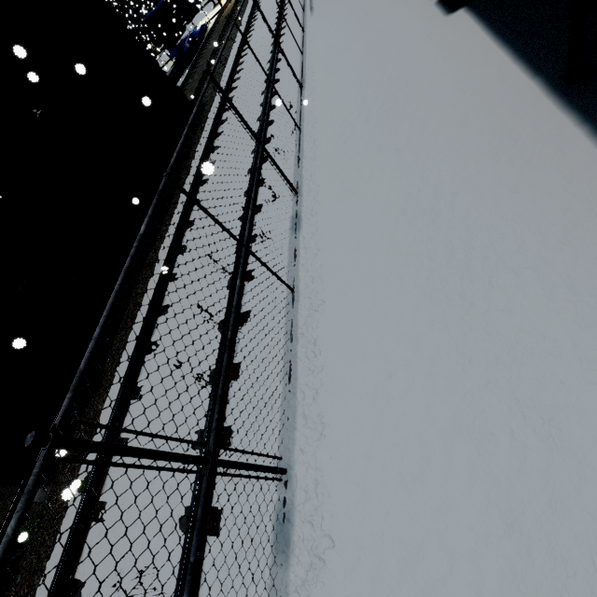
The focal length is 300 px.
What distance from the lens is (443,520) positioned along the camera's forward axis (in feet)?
7.12

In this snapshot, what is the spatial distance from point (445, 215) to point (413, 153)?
4.86ft

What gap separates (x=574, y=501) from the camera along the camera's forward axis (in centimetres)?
196

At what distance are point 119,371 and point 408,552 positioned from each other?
5349 mm

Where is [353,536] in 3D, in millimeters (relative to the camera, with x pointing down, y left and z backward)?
(1895, -434, -2373)

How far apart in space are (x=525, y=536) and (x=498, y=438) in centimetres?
59

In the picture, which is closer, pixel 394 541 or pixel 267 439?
pixel 394 541

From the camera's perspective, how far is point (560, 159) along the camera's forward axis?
3.30 m

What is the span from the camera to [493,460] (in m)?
2.21

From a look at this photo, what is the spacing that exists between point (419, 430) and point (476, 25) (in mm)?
7039

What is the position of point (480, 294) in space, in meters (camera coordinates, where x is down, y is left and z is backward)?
(-0.04, -1.74, -2.86)

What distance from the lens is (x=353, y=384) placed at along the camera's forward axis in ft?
9.79

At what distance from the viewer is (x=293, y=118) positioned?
20.0 ft

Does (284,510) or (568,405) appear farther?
(284,510)

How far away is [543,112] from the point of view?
3.73 metres

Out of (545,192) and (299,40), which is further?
(299,40)

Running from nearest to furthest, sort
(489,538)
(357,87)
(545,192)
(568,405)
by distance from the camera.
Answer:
(489,538), (568,405), (545,192), (357,87)

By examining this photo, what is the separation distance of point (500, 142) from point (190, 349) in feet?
16.7

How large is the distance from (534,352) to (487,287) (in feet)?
2.25

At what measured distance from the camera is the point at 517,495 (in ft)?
6.83

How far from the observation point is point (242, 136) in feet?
25.6

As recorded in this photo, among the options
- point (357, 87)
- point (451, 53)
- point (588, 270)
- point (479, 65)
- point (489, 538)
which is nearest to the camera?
point (489, 538)

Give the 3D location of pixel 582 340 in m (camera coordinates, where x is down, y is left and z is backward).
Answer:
(0.34, -2.29, -2.40)
